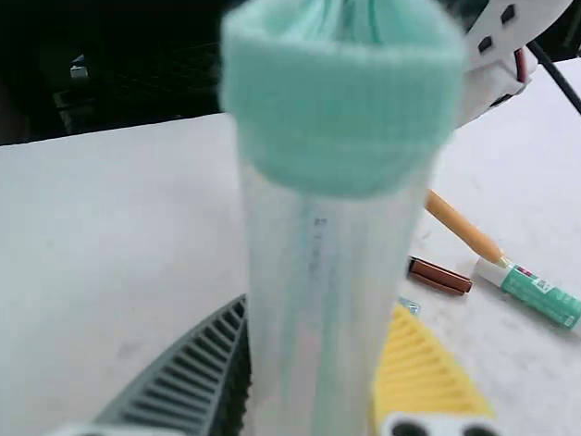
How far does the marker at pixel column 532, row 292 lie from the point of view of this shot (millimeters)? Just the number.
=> 278
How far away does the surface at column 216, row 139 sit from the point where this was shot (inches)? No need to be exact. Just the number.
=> 17
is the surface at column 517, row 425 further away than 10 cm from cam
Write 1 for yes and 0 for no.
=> 1
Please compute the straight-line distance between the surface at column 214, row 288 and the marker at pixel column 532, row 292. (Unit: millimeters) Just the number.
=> 216
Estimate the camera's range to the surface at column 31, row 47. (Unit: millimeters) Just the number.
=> 1359
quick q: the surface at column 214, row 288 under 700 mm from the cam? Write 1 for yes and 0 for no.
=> 1
